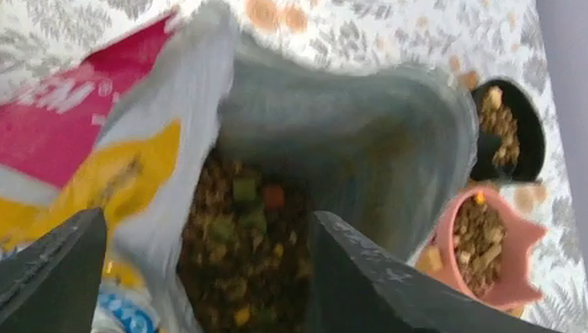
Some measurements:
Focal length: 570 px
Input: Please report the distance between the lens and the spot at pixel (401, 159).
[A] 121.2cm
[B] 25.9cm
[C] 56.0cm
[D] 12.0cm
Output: [B]
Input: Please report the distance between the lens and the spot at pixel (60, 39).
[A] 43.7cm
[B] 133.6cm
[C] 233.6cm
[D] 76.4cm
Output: [A]
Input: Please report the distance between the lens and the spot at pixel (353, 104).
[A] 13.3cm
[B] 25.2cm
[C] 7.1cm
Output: [B]
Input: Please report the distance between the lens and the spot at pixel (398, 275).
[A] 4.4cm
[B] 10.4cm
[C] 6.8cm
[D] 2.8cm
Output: [B]
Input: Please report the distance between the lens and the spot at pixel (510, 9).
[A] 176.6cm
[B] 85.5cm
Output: [B]
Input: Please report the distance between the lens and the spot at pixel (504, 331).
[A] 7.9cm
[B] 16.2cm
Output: [A]
